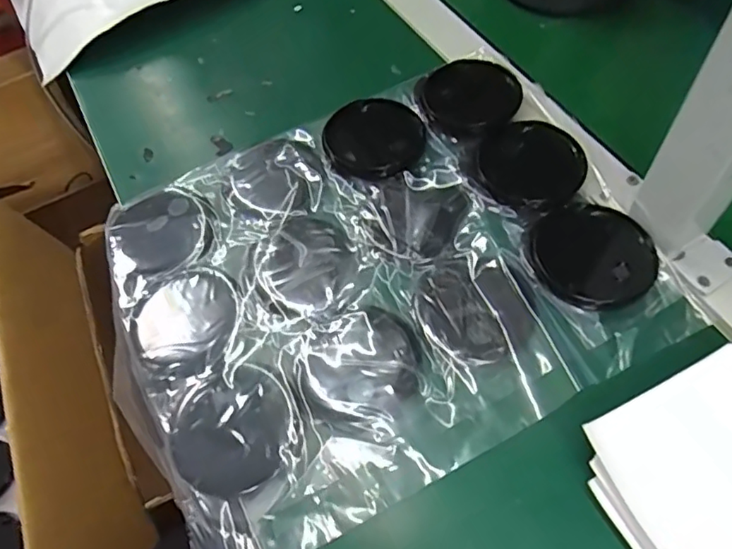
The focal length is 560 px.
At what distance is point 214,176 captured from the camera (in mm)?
430

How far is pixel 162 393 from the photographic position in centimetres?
34.2

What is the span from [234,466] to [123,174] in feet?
0.875

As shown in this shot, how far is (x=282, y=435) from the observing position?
321mm

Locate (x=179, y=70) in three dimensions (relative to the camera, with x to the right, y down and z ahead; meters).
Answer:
(-0.171, -0.186, 0.516)

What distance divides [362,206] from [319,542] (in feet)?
0.718

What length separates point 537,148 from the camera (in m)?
0.409

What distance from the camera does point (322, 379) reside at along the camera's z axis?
335mm

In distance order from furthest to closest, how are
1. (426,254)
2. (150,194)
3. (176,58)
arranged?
1. (176,58)
2. (150,194)
3. (426,254)

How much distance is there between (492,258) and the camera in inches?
14.56

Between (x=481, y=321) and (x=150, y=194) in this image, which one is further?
(x=150, y=194)

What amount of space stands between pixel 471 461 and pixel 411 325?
8.8 centimetres

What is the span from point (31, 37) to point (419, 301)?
0.506 metres

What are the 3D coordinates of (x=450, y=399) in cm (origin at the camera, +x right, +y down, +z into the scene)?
(4.9, 7.3, 32.9)

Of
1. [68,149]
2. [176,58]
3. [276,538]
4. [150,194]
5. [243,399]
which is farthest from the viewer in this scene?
[68,149]

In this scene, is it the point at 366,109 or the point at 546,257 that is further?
the point at 366,109

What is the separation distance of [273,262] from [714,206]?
27.7 cm

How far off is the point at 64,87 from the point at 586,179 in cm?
48.8

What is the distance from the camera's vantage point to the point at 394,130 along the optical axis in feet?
1.429

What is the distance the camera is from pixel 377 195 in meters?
0.407

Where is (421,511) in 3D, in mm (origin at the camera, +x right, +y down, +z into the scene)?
(30, 127, 302)

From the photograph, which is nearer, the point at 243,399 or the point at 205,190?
the point at 243,399

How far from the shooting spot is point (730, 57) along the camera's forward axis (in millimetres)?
267
